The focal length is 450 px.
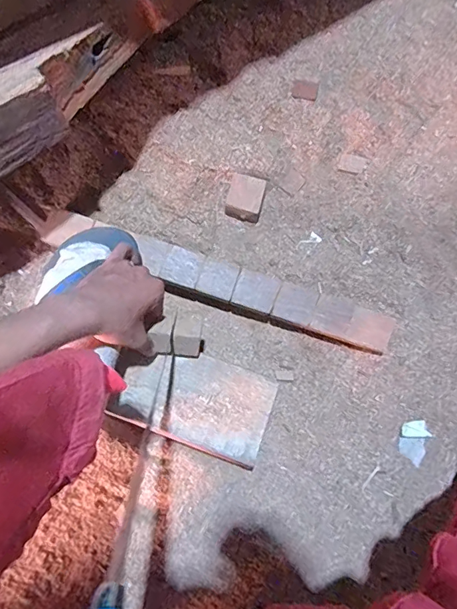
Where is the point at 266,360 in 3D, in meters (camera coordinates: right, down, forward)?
(0.053, 0.080, 0.646)

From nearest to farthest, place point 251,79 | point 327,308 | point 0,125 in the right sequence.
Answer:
point 0,125 → point 327,308 → point 251,79

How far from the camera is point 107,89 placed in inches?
25.98

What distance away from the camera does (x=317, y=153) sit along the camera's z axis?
2.335ft

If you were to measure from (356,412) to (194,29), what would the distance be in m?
0.61

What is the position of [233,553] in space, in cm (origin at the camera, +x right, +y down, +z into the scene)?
(0.7, 32.8, 59.8)

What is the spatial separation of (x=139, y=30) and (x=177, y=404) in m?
0.45

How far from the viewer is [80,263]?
545 millimetres

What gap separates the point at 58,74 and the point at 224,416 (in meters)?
0.43

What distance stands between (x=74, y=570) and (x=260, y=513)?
24.8cm

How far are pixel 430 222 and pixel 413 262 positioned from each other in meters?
0.07

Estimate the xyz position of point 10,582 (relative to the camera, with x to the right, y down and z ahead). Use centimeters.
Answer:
(-27.5, 35.1, 57.3)

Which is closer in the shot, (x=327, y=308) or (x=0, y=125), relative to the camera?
(x=0, y=125)

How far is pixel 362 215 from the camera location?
2.254ft

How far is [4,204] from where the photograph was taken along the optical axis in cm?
66.3

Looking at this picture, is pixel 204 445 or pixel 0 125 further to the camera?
pixel 204 445

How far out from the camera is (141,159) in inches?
27.56

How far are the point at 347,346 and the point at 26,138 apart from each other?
0.47 m

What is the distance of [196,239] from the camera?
67.9 cm

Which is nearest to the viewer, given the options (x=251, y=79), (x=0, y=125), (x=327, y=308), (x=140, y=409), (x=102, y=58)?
(x=0, y=125)

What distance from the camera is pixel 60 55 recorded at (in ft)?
1.52

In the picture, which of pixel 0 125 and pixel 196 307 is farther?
pixel 196 307

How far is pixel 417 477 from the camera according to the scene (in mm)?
612
